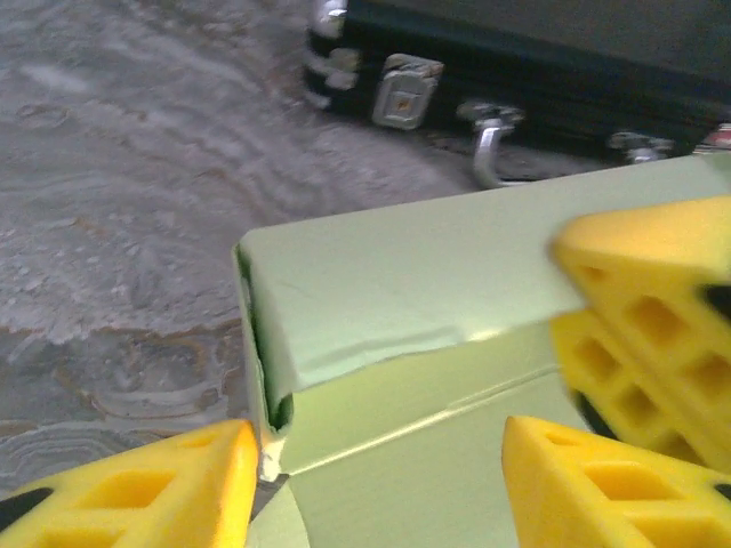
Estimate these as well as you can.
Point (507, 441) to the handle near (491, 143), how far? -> 18.7 cm.
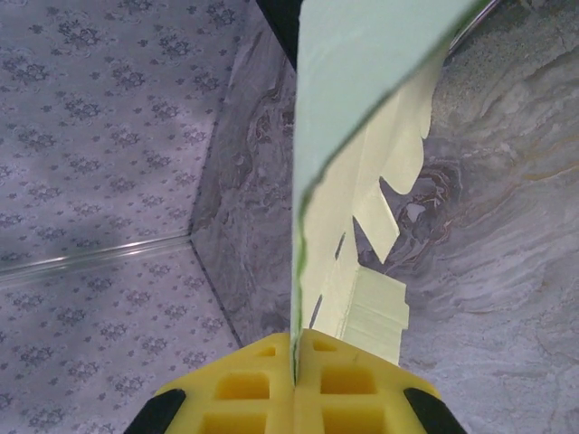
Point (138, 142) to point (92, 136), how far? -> 7.7 cm.
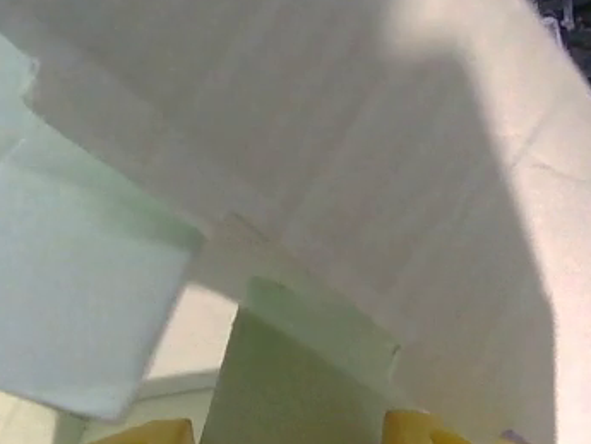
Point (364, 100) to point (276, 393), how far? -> 4.0 cm.
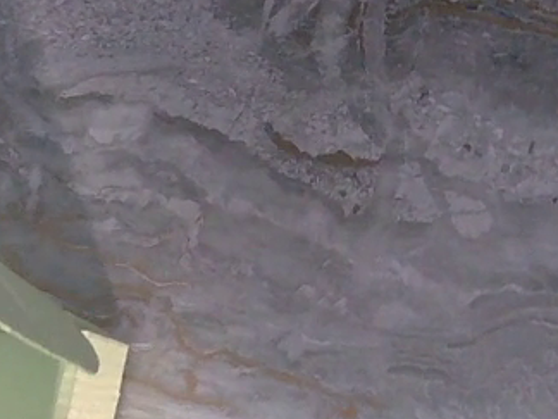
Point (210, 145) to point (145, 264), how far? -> 4.7 cm.
